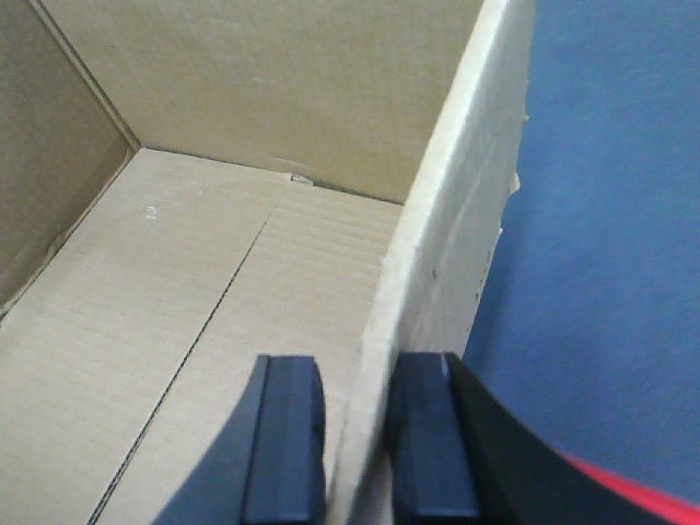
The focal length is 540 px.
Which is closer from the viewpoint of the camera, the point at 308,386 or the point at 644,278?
the point at 308,386

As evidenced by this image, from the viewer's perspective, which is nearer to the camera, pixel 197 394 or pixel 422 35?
pixel 422 35

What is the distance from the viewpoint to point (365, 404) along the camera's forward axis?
0.088m

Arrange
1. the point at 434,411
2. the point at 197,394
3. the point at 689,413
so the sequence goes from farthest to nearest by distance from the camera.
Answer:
the point at 689,413 → the point at 197,394 → the point at 434,411

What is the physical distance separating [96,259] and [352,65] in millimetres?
226

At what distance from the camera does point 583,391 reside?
0.423 metres

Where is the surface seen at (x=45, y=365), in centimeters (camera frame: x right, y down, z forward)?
(-18.4, 7.3, 33.1)

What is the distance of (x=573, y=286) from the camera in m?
0.471

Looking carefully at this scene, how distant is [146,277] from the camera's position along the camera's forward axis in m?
0.355

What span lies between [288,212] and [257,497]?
29.9cm

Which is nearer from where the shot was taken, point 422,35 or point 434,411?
point 434,411

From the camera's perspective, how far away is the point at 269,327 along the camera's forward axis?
0.318 meters

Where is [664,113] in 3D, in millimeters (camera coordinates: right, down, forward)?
(327, -138, 564)

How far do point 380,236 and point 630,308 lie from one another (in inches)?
9.84

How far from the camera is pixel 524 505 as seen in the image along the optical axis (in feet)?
0.205

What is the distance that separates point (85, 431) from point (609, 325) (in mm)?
391

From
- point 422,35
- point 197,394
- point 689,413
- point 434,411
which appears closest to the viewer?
point 434,411

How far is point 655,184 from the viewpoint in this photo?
51.8 cm

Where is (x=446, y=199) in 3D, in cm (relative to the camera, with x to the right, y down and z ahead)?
(1.9, -0.9, 10.5)

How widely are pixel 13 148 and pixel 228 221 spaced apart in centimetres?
13.7

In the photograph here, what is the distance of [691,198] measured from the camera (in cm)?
50.1

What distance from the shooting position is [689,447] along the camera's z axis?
385mm

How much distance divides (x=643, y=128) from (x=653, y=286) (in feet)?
0.625
